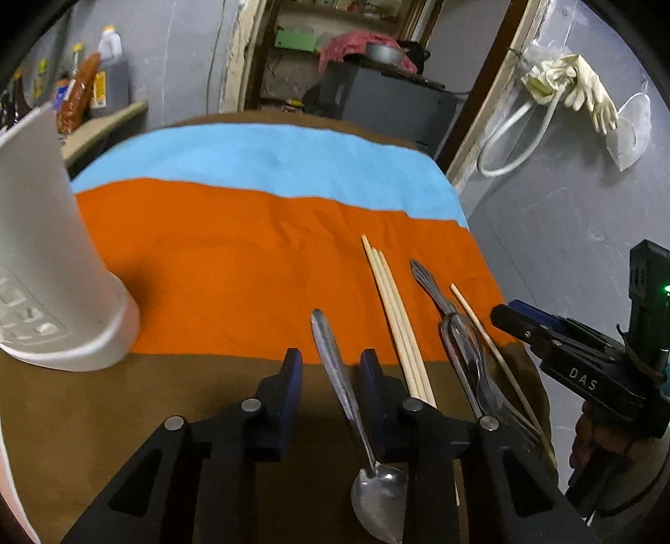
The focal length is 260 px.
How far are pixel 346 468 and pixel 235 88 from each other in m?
0.707

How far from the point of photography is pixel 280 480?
0.096 meters

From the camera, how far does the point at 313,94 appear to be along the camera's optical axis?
1.176m

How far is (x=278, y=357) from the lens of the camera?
0.135 meters

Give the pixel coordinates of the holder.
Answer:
[45,267]

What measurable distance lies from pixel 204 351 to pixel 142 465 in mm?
84

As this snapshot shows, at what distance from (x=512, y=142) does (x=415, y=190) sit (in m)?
0.650

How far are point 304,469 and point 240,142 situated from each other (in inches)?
11.96

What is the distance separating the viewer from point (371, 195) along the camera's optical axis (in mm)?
252

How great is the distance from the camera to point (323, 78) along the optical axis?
1048mm

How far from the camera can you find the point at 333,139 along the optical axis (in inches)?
11.50

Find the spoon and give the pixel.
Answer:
(335, 375)

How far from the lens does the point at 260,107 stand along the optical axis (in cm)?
145.6

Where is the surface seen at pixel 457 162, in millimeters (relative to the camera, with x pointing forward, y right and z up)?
(696, 417, 426)

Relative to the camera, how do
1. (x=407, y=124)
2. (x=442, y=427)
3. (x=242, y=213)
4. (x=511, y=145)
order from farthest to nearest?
(x=407, y=124) > (x=511, y=145) > (x=242, y=213) > (x=442, y=427)

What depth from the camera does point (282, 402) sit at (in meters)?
0.079

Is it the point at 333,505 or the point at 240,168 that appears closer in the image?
the point at 333,505

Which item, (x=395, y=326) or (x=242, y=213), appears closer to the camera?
(x=395, y=326)

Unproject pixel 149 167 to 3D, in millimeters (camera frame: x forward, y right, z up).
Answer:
(183, -177, 121)
